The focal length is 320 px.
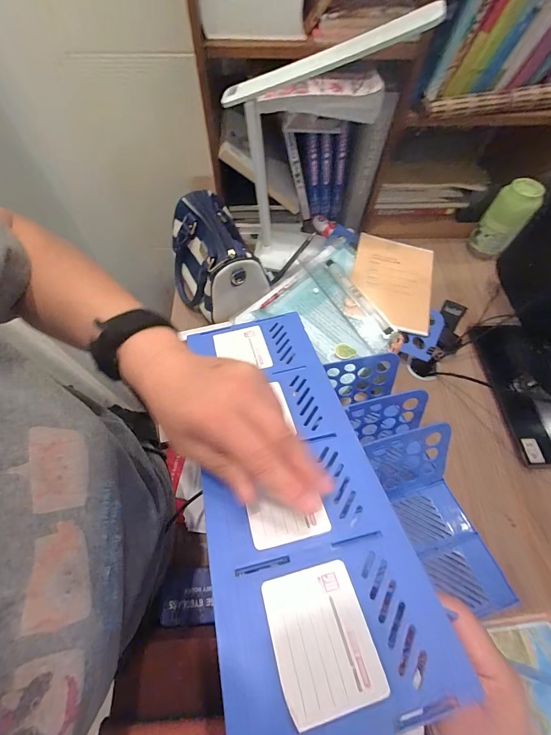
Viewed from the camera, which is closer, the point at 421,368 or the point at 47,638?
the point at 47,638

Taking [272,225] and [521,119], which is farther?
[272,225]

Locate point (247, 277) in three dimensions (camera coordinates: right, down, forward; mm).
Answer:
(-52, -166, 583)

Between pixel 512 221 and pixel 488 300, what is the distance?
0.16 meters

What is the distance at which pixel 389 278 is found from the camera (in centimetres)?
68.4

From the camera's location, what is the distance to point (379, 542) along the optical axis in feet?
0.66

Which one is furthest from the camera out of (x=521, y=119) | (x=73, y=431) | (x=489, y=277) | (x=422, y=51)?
(x=489, y=277)

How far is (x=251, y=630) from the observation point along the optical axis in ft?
0.55

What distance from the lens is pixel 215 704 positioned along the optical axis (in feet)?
1.08

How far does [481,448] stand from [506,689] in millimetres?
446

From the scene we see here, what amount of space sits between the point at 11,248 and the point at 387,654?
0.35 m

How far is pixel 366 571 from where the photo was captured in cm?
18.8

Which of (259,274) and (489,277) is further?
(489,277)

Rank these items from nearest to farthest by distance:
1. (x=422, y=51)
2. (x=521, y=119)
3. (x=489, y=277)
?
(x=422, y=51), (x=521, y=119), (x=489, y=277)

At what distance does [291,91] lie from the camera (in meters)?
0.50

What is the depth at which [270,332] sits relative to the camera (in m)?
0.34

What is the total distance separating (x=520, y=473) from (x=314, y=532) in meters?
0.52

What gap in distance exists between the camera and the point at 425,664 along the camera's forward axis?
0.16 m

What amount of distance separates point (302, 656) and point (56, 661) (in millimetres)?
134

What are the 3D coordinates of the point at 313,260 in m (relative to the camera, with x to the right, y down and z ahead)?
(0.082, -0.232, 0.692)

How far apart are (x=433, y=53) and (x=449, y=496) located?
67.5 cm

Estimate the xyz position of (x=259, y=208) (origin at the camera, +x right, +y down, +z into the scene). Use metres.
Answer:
(-0.037, -0.363, 0.731)

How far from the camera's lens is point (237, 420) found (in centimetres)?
18.7
